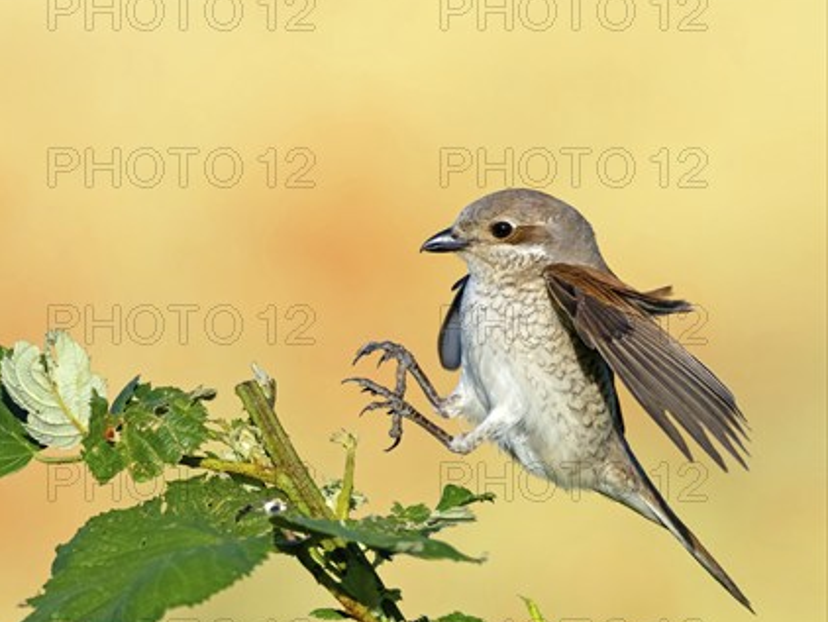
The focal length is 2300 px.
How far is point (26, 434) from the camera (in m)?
0.428
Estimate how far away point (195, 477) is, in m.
0.418
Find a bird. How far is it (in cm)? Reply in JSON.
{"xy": [560, 362], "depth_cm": 73.6}
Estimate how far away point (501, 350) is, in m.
0.736
